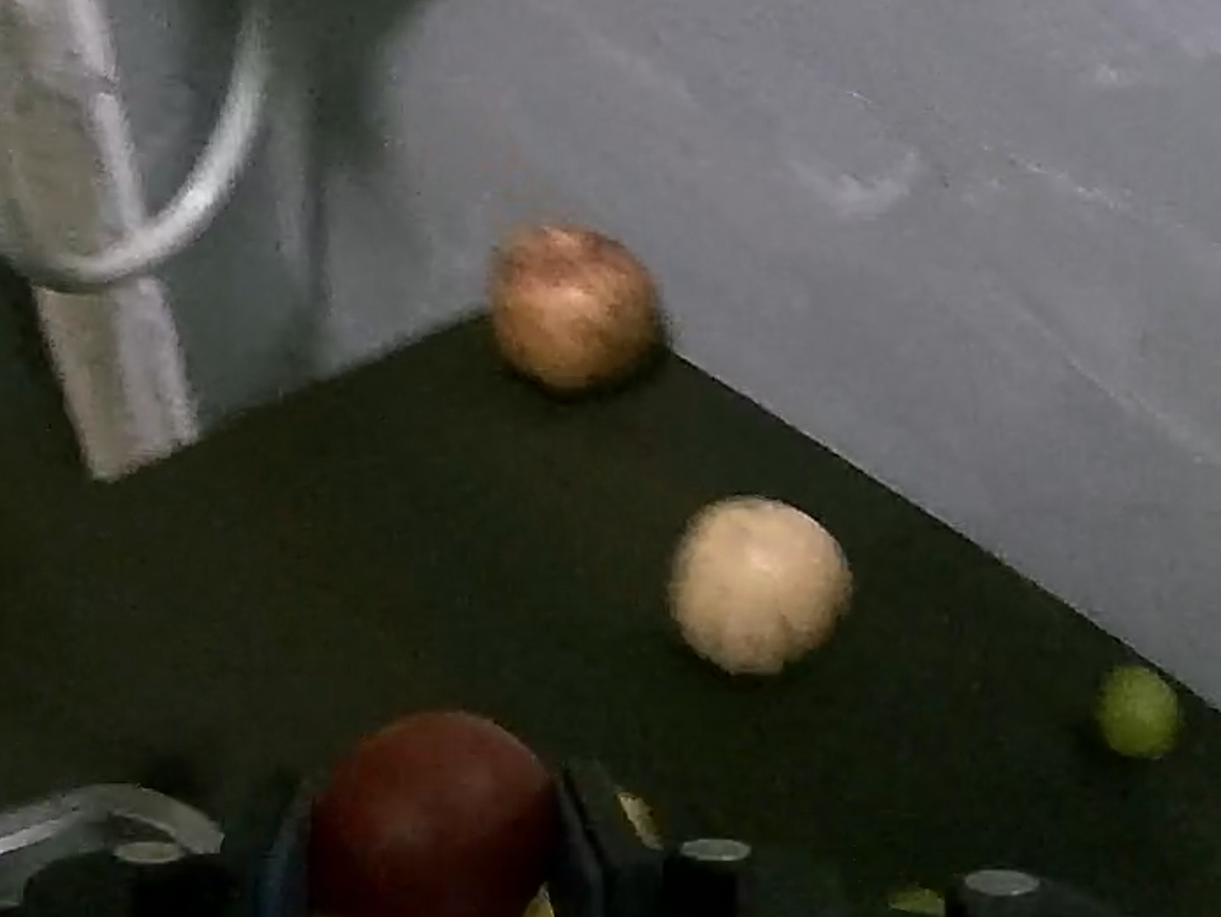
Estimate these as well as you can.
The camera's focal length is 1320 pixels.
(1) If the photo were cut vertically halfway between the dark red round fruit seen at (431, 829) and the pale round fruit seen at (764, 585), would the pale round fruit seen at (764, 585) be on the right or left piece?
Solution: Right
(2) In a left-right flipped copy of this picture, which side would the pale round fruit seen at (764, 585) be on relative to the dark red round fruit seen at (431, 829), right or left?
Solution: Left
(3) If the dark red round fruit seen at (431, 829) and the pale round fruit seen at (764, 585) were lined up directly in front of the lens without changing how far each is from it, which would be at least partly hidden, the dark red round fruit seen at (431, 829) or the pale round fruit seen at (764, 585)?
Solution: The pale round fruit
